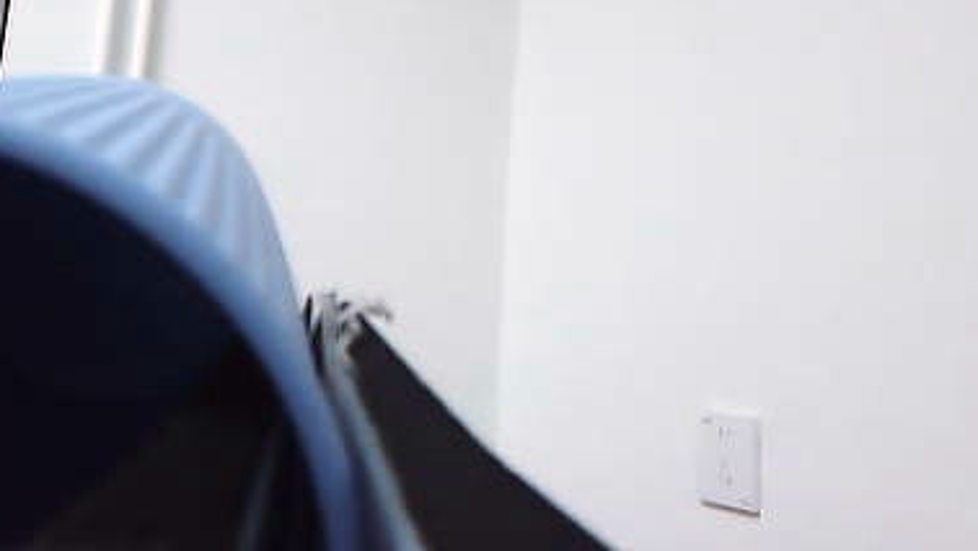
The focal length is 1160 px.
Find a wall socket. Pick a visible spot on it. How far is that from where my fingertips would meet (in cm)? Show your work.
Where the fingertips would meet: at (332, 392), depth ~ 12.3 cm
Wall socket: at (730, 461), depth ~ 117.9 cm
Forward = object depth - fingertip depth = 117.9 - 12.3 = 105.6 cm
Right of the fingertips ~ 40.9 cm
Down from the fingertips ~ 32.3 cm
Total distance = sqrt(forward**2 + right**2 + down**2) = sqrt(105.6**2 + 40.9**2 + 32.3**2) = 117.8 cm
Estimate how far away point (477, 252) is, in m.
1.635
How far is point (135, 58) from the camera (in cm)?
147.9
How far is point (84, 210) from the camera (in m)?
0.200
